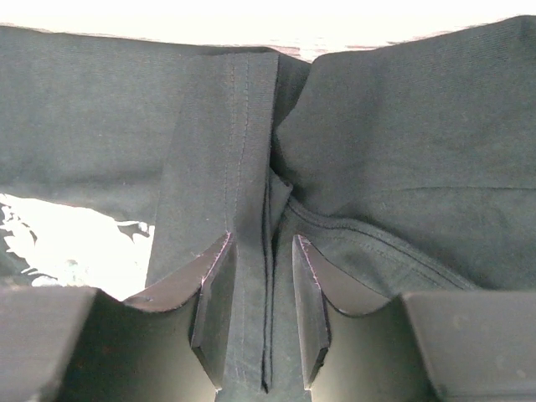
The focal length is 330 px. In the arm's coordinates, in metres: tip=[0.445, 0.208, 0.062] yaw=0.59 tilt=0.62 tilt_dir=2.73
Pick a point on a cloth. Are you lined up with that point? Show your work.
Cloth: at (388, 154)
Spot straight below the gripper: (276, 224)
Error right in the image ≈ 0.048 m
Error up in the image ≈ 0.038 m
Image right, in the arm's axes = (cos(yaw), sin(yaw)) = (cos(0.59), sin(0.59)) = (0.831, 0.556)
Image up, in the arm's axes = (-sin(yaw), cos(yaw)) = (-0.556, 0.831)
Move = error right × image right + error up × image up = 0.048 × (0.831, 0.556) + 0.038 × (-0.556, 0.831) = (0.019, 0.058) m
New position = tip + move = (0.445, 0.208) + (0.019, 0.058) = (0.464, 0.266) m
Length of the move = √(0.019² + 0.058²) = 0.061 m
Lined up (within 0.02 m)? 0.061 ≥ 0.02, so no
